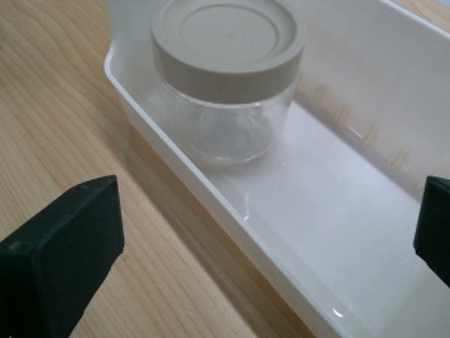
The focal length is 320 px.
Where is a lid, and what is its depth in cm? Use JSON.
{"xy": [230, 36], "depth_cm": 16.6}
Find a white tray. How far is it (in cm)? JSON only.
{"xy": [425, 110], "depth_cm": 19.4}
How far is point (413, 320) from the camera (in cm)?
17.4
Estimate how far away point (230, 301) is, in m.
0.17
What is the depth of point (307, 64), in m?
0.24
